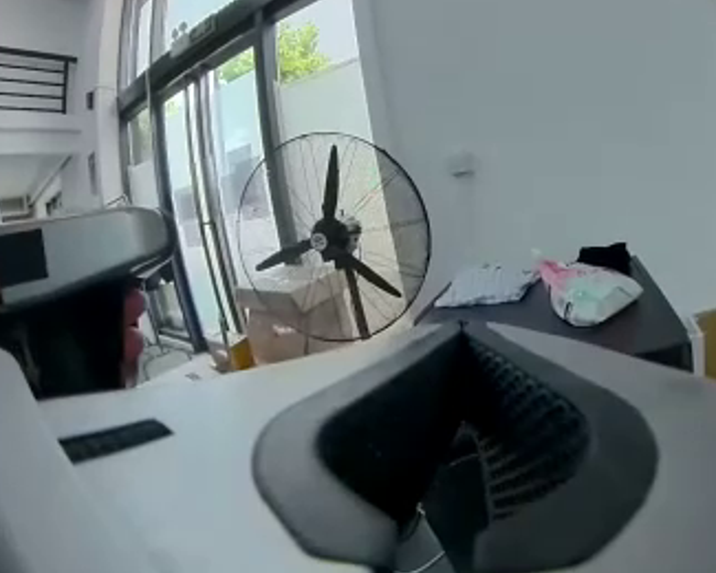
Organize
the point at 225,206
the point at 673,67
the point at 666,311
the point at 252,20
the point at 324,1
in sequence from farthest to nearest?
the point at 225,206 > the point at 252,20 > the point at 324,1 > the point at 673,67 > the point at 666,311

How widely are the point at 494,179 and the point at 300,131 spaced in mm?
1708

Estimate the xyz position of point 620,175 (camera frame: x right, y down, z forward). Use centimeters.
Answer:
(108.4, -40.4, 105.2)

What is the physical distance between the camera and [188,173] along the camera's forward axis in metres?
3.591

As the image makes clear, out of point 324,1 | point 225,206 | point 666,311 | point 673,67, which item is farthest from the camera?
point 225,206

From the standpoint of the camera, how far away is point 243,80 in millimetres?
2720

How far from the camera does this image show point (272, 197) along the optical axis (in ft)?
9.105

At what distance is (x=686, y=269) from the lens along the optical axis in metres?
1.026

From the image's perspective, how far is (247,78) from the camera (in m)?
2.677

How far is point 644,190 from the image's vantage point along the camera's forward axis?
1016 mm

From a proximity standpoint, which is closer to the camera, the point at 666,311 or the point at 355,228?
the point at 666,311

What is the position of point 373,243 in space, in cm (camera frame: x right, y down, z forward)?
(7.2, -20.7, 166.9)

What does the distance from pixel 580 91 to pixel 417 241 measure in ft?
3.263

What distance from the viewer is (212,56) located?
291.1 centimetres

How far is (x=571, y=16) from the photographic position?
0.888 meters

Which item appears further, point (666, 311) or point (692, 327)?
point (692, 327)

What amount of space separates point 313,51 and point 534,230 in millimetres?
2118

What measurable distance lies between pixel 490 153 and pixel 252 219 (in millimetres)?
2336

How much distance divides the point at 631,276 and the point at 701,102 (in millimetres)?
904

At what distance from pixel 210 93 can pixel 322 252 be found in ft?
8.822

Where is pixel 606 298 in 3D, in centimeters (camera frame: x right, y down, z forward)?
(50.7, 5.9, 59.0)

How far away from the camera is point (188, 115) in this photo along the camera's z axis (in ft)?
10.901
